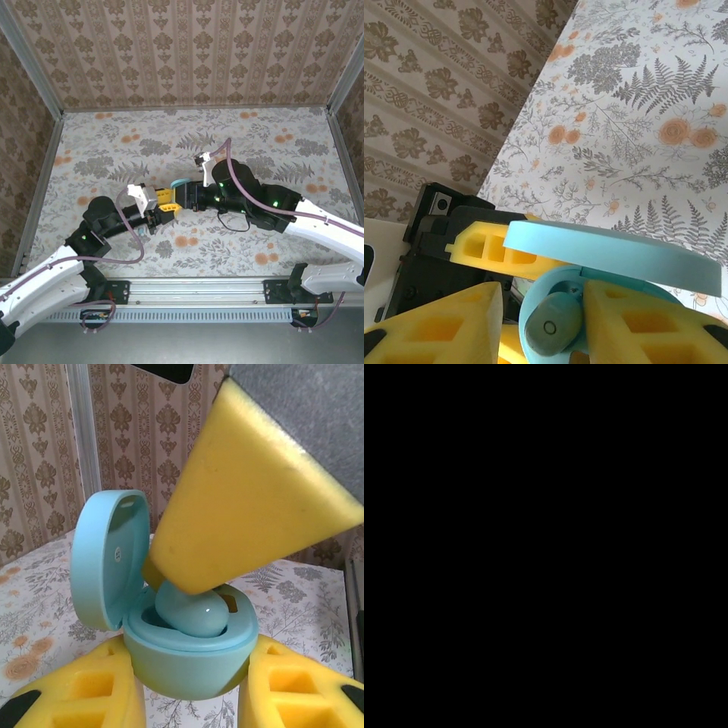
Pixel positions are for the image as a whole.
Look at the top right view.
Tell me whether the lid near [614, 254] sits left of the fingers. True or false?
False
